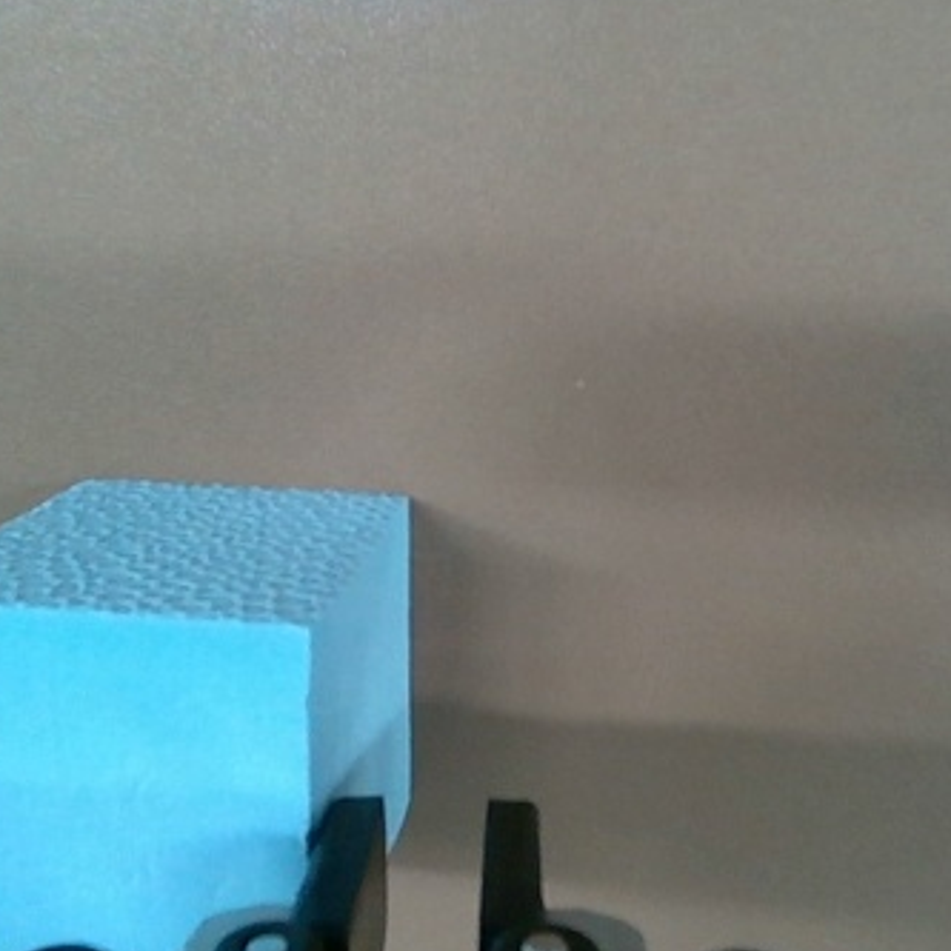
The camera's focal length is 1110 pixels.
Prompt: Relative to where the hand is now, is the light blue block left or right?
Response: left

